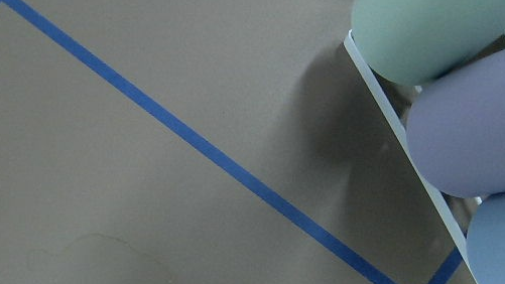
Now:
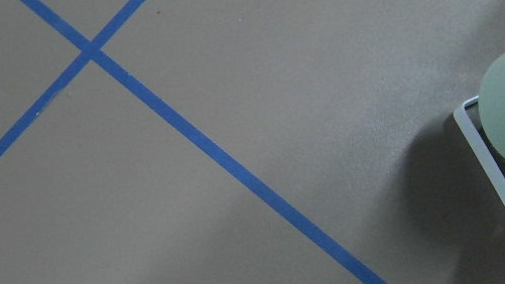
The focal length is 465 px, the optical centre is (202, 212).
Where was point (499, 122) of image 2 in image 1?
[367, 37]
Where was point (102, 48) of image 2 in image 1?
out of view
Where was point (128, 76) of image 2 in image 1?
[38, 16]
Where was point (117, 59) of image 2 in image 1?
[27, 1]
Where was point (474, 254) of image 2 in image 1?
[363, 170]
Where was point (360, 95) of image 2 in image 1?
[258, 28]
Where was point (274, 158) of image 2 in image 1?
[180, 90]
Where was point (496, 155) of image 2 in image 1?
[380, 78]
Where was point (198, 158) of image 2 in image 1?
[108, 93]
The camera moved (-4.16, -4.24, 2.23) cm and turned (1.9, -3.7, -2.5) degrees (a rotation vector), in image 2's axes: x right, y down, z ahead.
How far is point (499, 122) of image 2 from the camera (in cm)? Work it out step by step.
Same point in image 1: (367, 37)
Lens distortion: small
Without the rotation = (367, 37) rotated by (-1.9, 3.7, 2.5) degrees = (407, 58)
Disparity in x = 407 - 499 = -92 px
Pixels from centre = 407 - 202 = 205 px
Depth = (focal length * move right - pixels from centre * move ahead) / disparity = (465 * (-4.16) - 205 * 2.23) / (-92) = (-1934.4 - 457.15) / (-92) = -2391.55 / (-92) = 26.0 cm
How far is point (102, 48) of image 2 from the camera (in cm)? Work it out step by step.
Same point in image 1: out of view, so can't triangulate
Depth ~ 36.0 cm
